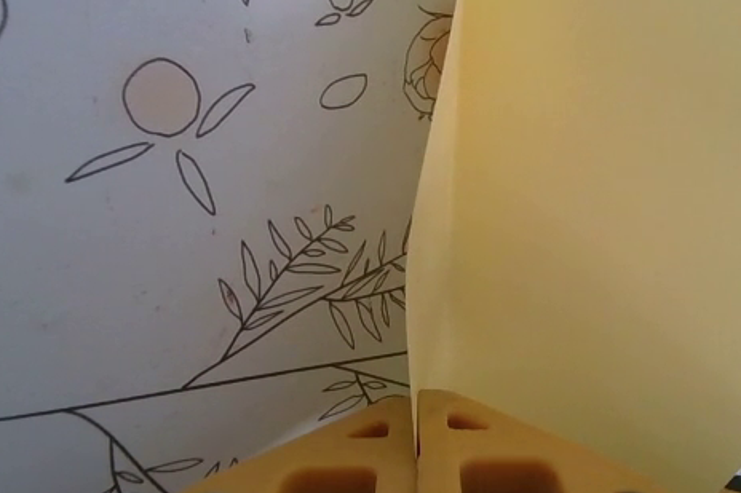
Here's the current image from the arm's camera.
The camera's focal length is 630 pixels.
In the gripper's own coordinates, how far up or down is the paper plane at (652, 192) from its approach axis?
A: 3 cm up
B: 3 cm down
A
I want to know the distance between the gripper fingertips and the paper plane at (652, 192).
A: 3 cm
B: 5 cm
B
